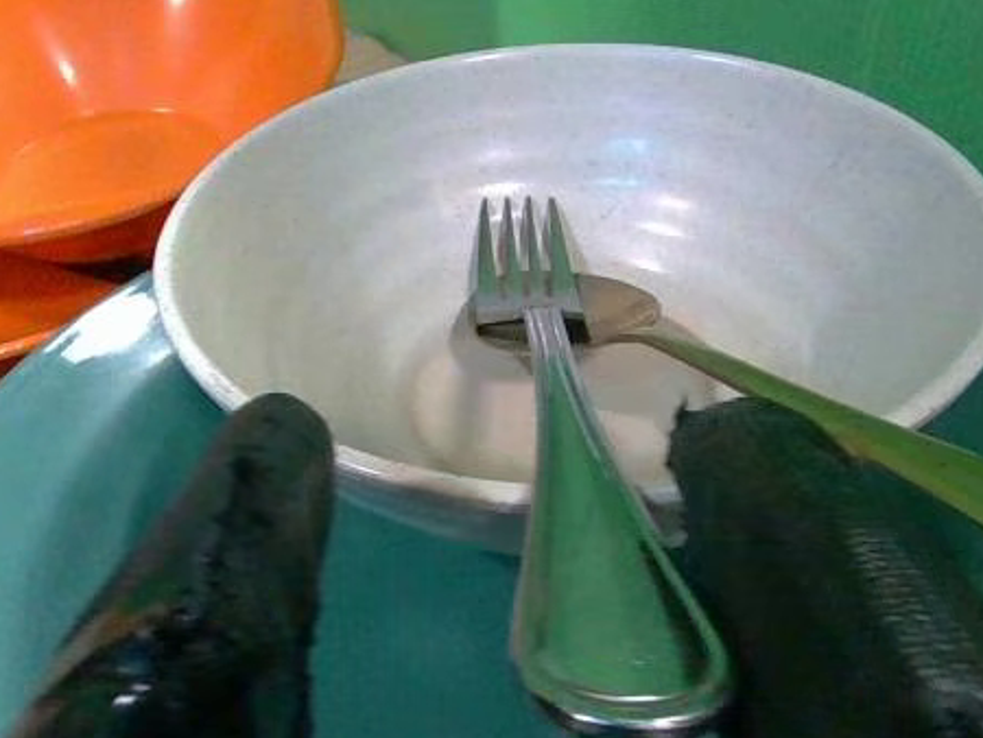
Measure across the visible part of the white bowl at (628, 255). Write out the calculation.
Actual size ≈ 13.8 cm
Edge pixels: (199, 383), (961, 156)
Apparent size = sqrt((961 - 199)^2 + (383 - 156)^2) = 795 px
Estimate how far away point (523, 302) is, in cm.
20.4
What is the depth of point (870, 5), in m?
0.201
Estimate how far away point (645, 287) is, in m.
0.202
